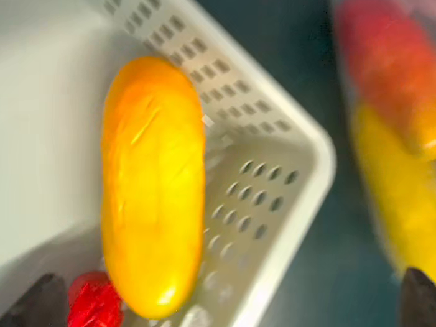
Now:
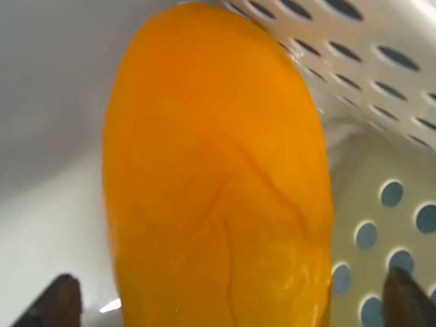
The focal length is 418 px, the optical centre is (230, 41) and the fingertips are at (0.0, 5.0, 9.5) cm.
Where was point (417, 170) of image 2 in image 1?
[257, 150]
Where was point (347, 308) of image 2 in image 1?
[221, 223]
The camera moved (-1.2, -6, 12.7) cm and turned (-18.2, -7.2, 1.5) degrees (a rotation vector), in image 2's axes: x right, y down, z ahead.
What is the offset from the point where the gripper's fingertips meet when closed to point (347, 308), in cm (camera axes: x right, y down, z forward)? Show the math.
Match in image 1: (221, 223)
Lens distortion: small
With the camera's turn undone = (221, 223) rotated by (18.2, 7.2, -1.5) degrees = (275, 80)
Parallax in y = 80 - 308 = -228 px
Pixels from centre = 80 - 41 = 39 px
Depth = (focal length * move down - pixels from centre * move ahead) / parallax = (418 * (-6) - 39 * 12.7) / (-228) = (-2508 - 495.3) / (-228) = -3003.3 / (-228) = 13.2 cm
Right of the camera ≈ 3.7 cm
Down from the camera ≈ 7.8 cm
Offset = (right, down, depth) - fingertips = (3.7, 7.8, 13.2) - (0.0, 5.0, 9.5) = (3.7, 2.8, 3.7) cm
If I closed now, would that point be between the fingertips? no
